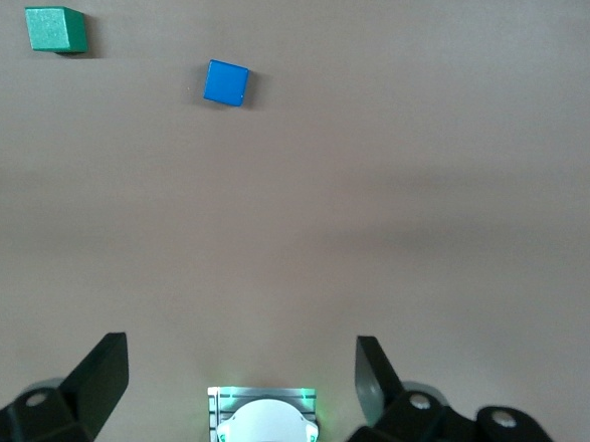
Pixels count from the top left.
**In this image, is the blue block at <225, 84> less than 20cm from the tips of the fingers? Yes or no?**
No.

